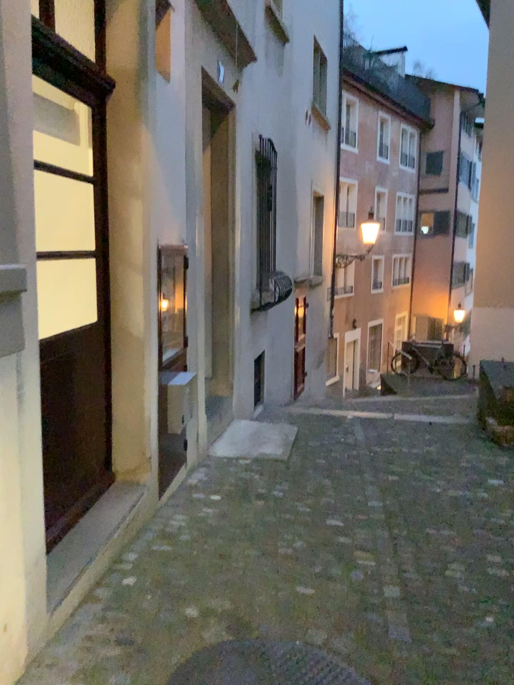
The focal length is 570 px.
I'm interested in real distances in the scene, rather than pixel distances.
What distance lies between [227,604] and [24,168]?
1.82 metres

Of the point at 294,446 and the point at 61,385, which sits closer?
the point at 61,385

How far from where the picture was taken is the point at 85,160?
10.2 feet

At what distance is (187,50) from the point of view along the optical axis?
3719 mm

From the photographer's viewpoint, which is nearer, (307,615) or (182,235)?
(307,615)

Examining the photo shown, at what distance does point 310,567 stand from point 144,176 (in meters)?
2.10

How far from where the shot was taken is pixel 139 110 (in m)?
2.86

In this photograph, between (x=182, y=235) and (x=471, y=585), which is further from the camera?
(x=182, y=235)

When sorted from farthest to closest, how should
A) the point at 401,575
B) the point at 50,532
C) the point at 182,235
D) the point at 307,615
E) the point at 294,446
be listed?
the point at 294,446
the point at 182,235
the point at 401,575
the point at 50,532
the point at 307,615

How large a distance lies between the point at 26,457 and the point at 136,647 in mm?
808

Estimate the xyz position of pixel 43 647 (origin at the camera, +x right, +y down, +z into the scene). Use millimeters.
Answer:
(-750, 1101, 2012)

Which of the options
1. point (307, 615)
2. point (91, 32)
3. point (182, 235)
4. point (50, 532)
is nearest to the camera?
point (307, 615)

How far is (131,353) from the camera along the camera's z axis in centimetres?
303

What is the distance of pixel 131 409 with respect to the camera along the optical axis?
3.06 metres

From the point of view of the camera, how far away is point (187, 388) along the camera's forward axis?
12.5 ft

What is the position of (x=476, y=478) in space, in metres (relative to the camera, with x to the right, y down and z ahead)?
(1.59, 1.04, 4.13)

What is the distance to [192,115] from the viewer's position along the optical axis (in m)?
3.89

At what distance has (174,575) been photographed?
254 centimetres

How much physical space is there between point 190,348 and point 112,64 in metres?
1.79

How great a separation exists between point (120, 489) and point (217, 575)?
30.5 inches

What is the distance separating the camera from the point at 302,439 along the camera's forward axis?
4.94m

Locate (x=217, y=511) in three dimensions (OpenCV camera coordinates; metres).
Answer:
(-0.23, 1.04, 3.37)

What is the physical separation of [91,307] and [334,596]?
1.90 metres
